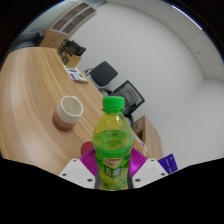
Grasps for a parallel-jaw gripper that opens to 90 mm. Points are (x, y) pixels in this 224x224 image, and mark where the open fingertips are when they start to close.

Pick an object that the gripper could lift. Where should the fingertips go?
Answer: [[56, 103], [79, 120]]

